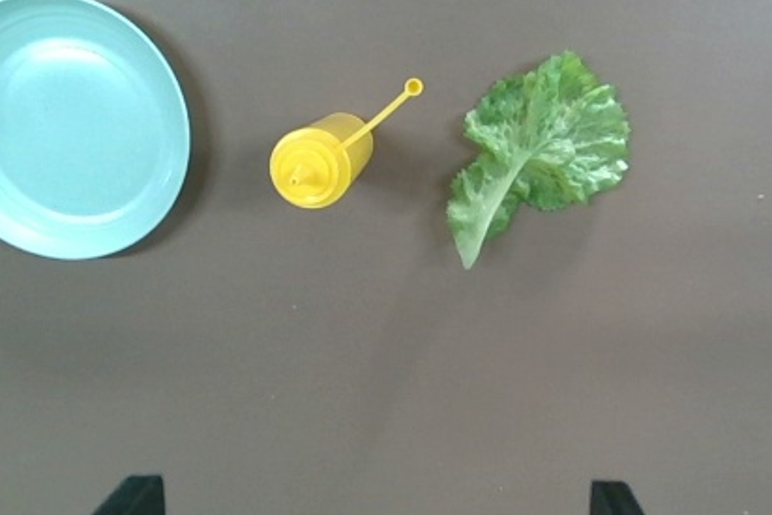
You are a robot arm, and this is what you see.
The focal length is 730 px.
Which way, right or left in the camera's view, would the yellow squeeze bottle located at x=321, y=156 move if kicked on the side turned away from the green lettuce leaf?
right
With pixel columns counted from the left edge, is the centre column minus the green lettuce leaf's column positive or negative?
negative
